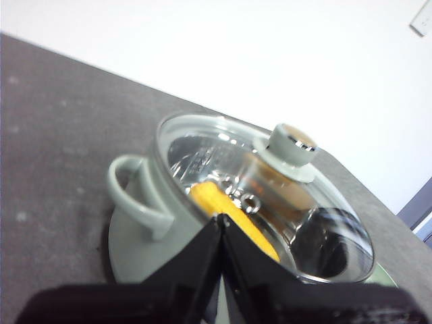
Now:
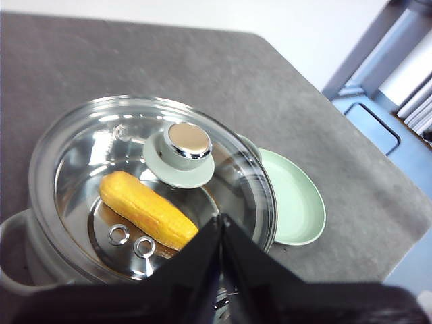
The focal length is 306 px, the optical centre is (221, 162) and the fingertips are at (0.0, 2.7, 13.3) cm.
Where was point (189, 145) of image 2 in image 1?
[299, 137]
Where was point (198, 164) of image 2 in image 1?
[303, 159]
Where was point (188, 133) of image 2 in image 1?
[297, 133]
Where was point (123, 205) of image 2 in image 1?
[209, 208]
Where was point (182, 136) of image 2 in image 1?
[293, 131]
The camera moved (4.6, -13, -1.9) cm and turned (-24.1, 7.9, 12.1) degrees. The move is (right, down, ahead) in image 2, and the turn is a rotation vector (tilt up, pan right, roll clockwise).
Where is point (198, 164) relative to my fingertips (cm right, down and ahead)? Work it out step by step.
In image 1: (303, 159)
Lens distortion: small
Without the rotation = (303, 159) rotated by (24.1, -7.9, -12.1) degrees = (248, 9)
Parallax in y = 9 - 164 = -155 px
Pixels from centre = 9 - 162 = -153 px
Depth = (focal length * move down - pixels from centre * move ahead) / parallax = (306 * (-13) - (-153) * (-1.9)) / (-155) = (-3978 - 290.7) / (-155) = -4268.7 / (-155) = 27.5 cm
Right of the camera = (x - centre x) * depth / focal length = (198 - 221) * 27.5 / 306 = -2.1 cm
Down from the camera = (y - centre y) * depth / focal length = (164 - 162) * 27.5 / 306 = 0.2 cm
From the fingertips = (right, down, depth) - fingertips = (-2.1, 0.2, 27.5) - (0.0, 2.7, 13.3) = (-2.1, -2.5, 14.2) cm
Between the fingers? no
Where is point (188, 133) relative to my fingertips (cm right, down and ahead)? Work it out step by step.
In image 1: (297, 133)
Lens distortion: small
Without the rotation = (297, 133) rotated by (24.1, -7.9, -12.1) degrees = (238, -22)
Parallax in y = -22 - 133 = -155 px
Pixels from centre = -22 - 162 = -184 px
Depth = (focal length * move down - pixels from centre * move ahead) / parallax = (306 * (-13) - (-184) * (-1.9)) / (-155) = (-3978 - 349.6) / (-155) = -4327.6 / (-155) = 27.9 cm
Right of the camera = (x - centre x) * depth / focal length = (188 - 221) * 27.9 / 306 = -3.0 cm
Down from the camera = (y - centre y) * depth / focal length = (133 - 162) * 27.9 / 306 = -2.6 cm
From the fingertips = (right, down, depth) - fingertips = (-3.0, -2.6, 27.9) - (0.0, 2.7, 13.3) = (-3.0, -5.3, 14.6) cm
Between the fingers? no
